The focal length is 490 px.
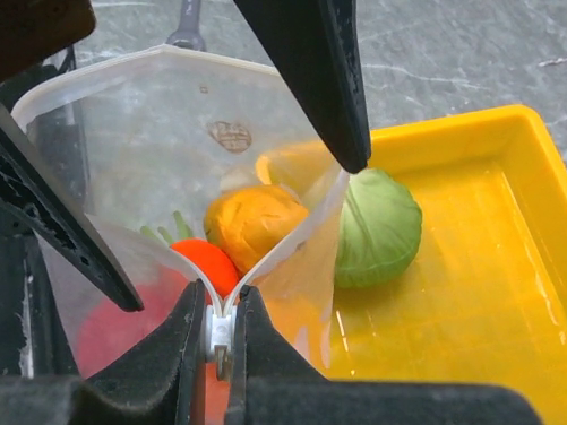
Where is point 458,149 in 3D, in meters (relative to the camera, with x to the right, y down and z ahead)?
(0.159, -0.057, 0.466)

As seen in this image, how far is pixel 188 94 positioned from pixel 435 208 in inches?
11.66

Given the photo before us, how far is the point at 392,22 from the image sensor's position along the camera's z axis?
22.31 inches

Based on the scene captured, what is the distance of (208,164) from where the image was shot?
27.1 cm

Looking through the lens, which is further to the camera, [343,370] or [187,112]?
[343,370]

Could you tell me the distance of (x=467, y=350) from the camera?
41.0cm

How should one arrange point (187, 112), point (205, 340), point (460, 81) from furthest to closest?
1. point (460, 81)
2. point (187, 112)
3. point (205, 340)

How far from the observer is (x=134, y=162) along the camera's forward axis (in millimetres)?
264

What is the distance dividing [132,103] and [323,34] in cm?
14.6

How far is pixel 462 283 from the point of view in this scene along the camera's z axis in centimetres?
43.5

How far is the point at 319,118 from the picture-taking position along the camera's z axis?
0.488ft

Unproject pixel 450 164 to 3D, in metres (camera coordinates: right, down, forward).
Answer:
(0.157, -0.045, 0.480)

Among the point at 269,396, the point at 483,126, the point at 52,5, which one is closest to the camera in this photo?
the point at 269,396

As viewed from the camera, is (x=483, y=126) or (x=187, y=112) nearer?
(x=187, y=112)

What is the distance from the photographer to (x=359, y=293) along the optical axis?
430mm

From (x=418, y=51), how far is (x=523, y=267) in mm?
254

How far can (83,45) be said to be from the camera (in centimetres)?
55.7

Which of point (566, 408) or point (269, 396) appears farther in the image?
point (566, 408)

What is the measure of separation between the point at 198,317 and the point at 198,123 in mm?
161

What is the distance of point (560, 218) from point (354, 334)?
19.0cm

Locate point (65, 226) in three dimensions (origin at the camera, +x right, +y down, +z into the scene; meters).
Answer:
(-0.052, 0.003, 0.112)

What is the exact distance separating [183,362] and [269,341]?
0.063 feet

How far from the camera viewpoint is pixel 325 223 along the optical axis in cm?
17.4
